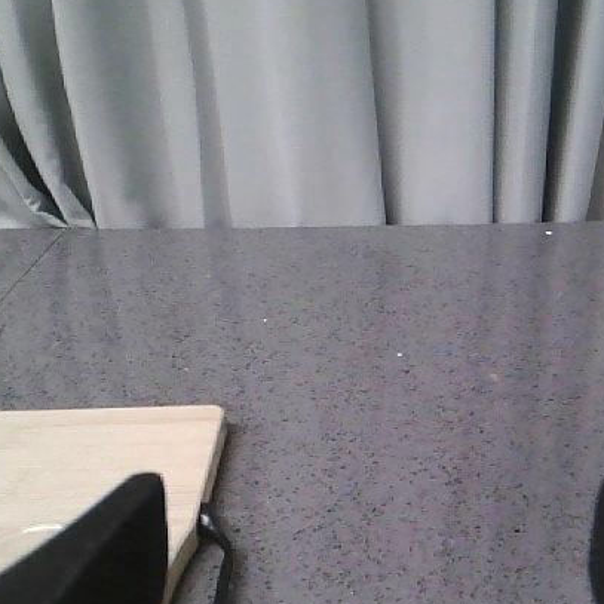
Measured only along the gripper's pointing direction, how far away from the fingertips is the black loop handle at pixel (207, 597)? Answer in a sentence.
Only counting the approach direction, the black loop handle at pixel (207, 597) is forward of the fingertip plane by 18.1 cm.
Lining up with the black loop handle at pixel (207, 597) — what's the left/right and up/down move for the gripper? Answer in a sentence.
To aim the arm at the black loop handle at pixel (207, 597), jog it 8.6 cm to the left and 17.3 cm down.
